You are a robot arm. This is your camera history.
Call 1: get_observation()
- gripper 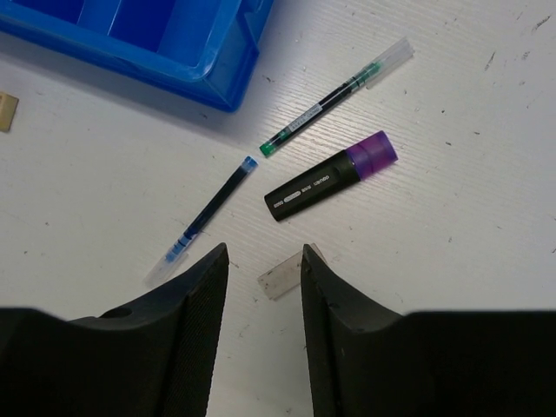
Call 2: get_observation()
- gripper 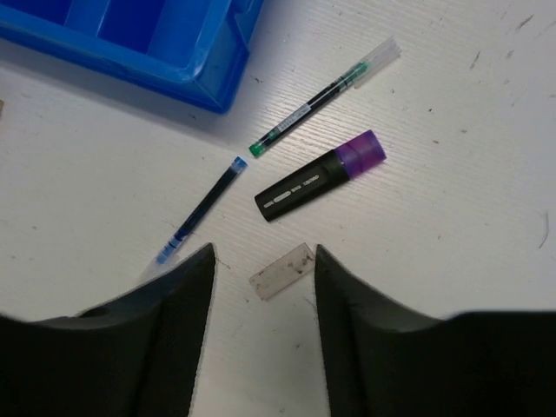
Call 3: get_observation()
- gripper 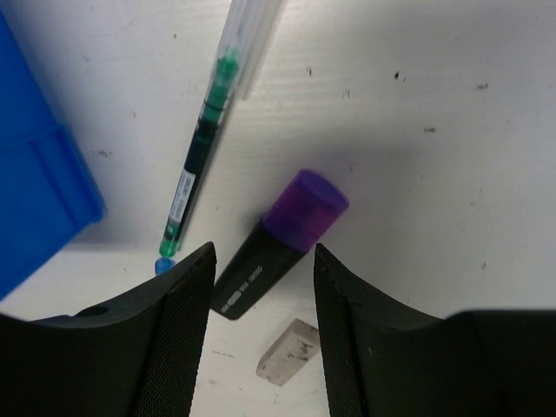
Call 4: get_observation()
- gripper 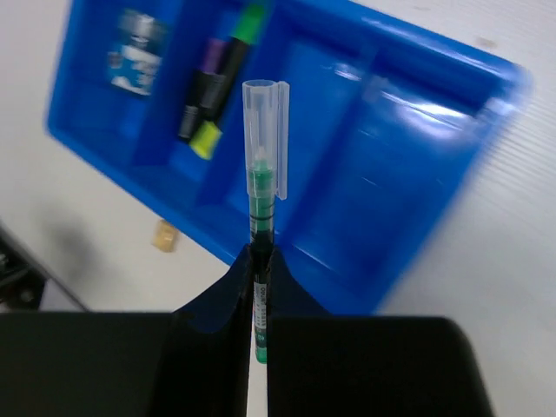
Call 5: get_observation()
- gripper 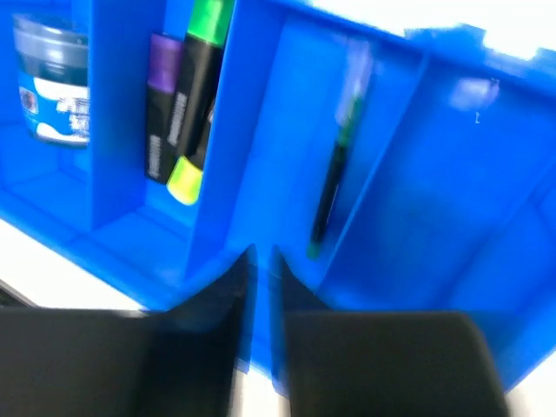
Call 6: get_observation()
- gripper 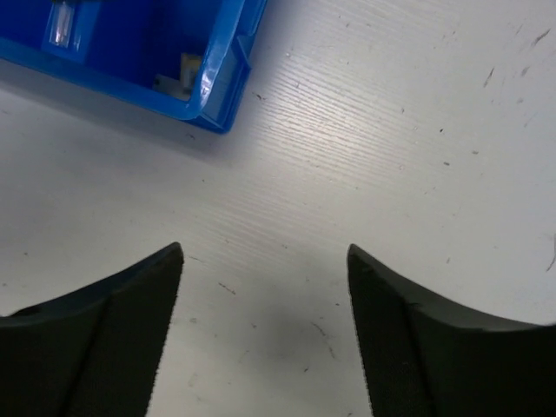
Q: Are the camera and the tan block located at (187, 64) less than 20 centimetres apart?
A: nope
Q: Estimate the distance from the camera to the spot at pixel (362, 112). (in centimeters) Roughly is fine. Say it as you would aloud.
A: twenty-six centimetres
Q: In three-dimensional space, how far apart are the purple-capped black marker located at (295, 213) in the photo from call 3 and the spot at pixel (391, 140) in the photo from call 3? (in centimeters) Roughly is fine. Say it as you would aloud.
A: five centimetres
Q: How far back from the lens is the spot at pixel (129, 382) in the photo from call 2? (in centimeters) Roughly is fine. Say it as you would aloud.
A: six centimetres
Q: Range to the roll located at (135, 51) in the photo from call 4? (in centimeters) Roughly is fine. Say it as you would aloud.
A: twenty-nine centimetres
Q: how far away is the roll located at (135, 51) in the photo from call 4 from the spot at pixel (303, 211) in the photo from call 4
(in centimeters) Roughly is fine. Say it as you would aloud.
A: twenty centimetres
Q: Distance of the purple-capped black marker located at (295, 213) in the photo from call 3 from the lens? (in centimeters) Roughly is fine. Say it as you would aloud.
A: fifteen centimetres
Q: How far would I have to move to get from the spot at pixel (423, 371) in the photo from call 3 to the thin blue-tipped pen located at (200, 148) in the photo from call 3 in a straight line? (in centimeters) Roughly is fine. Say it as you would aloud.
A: thirteen centimetres
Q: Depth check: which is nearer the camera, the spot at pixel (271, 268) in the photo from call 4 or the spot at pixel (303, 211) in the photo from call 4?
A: the spot at pixel (271, 268) in the photo from call 4
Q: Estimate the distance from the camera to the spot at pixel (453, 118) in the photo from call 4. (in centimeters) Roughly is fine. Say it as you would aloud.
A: twenty-six centimetres
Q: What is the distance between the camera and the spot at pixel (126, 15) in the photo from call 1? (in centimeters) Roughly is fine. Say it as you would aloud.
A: twenty-four centimetres
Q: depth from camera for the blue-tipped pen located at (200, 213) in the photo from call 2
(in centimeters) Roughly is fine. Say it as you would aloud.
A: twenty-eight centimetres
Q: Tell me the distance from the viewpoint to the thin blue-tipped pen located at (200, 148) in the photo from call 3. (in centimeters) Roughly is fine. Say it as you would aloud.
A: fifteen centimetres
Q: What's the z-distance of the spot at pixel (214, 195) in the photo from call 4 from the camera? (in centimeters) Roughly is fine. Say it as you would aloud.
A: thirty-two centimetres
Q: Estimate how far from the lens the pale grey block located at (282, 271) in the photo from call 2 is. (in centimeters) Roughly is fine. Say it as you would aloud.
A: twenty-seven centimetres
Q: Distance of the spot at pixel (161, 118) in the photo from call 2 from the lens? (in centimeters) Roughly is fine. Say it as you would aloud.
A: twenty-nine centimetres
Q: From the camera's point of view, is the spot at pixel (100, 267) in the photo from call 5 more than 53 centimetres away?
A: nope
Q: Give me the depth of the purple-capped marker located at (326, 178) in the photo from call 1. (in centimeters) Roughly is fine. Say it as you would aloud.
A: twenty-six centimetres
